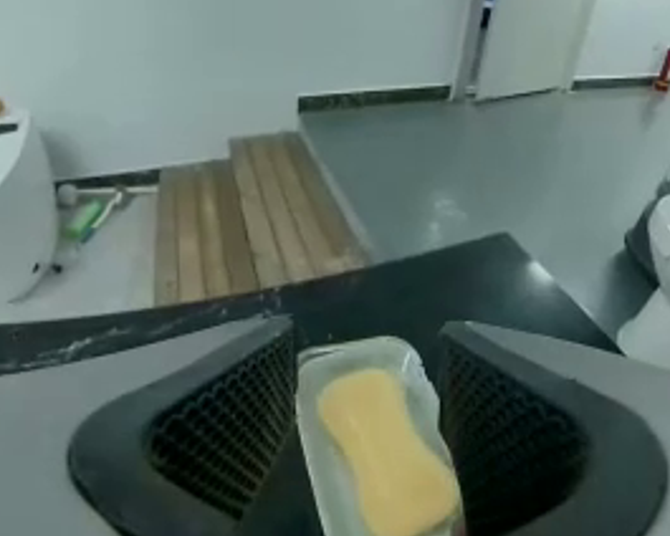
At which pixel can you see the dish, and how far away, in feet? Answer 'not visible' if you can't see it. (324, 385), 0.8 feet
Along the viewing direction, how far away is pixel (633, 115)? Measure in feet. Approximately 6.6 feet
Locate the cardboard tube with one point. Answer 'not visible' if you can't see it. not visible
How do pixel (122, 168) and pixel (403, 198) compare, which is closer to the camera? Pixel (403, 198)
